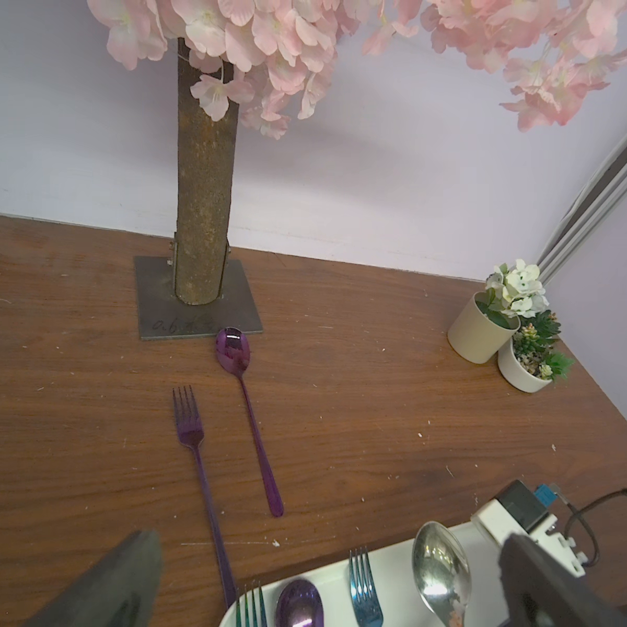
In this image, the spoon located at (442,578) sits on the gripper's right.
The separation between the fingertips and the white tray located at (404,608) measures 30.4cm.
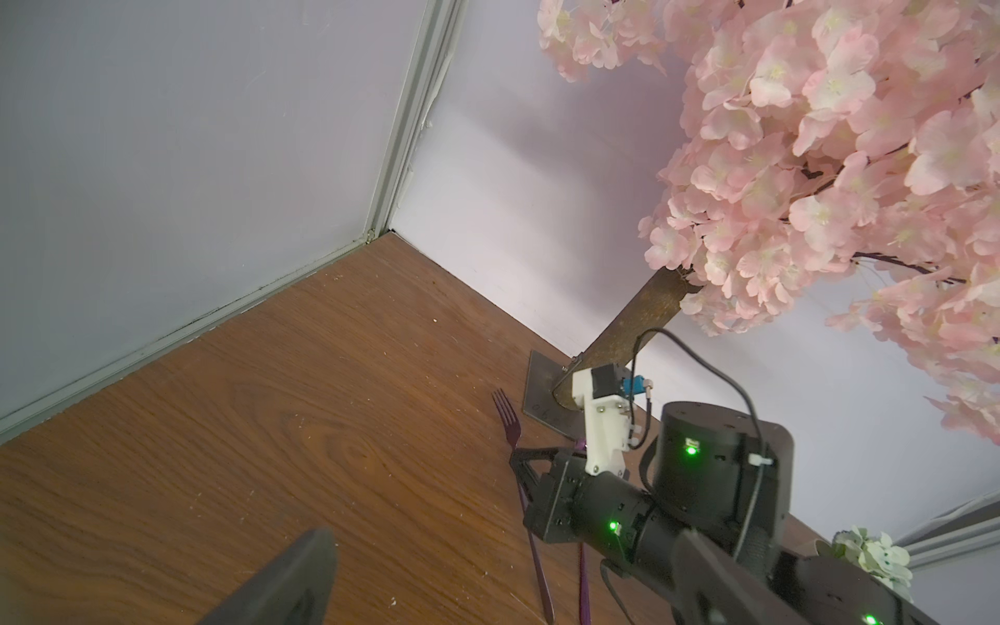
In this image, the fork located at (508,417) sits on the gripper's right.
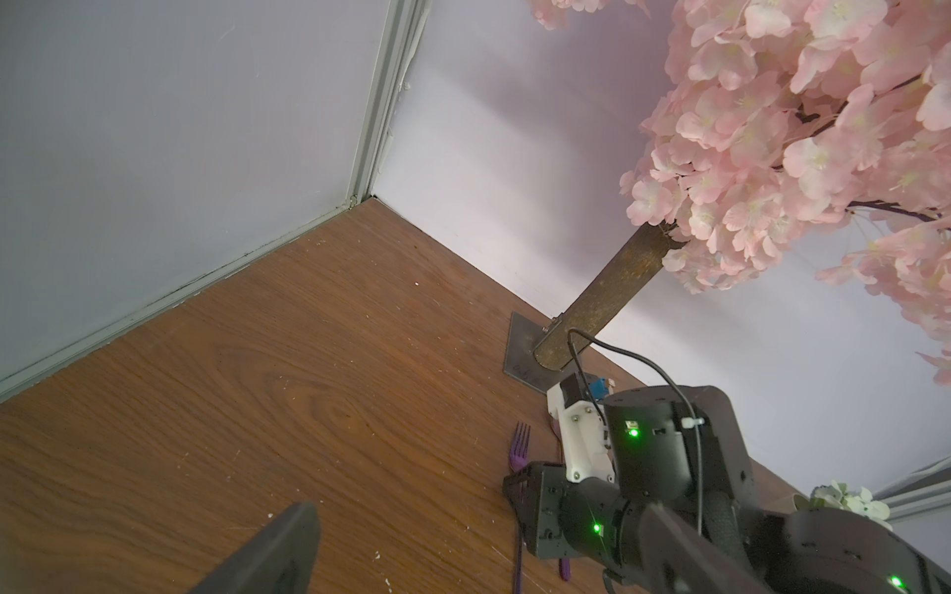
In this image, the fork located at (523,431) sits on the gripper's right.
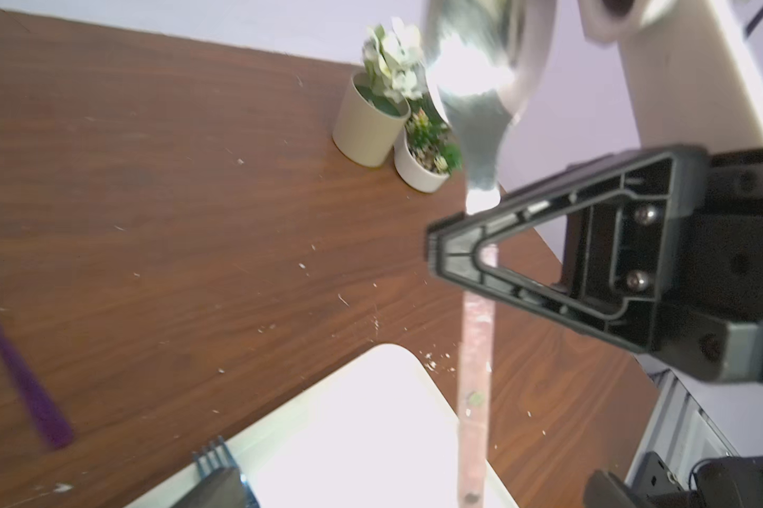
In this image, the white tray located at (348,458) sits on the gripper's left.
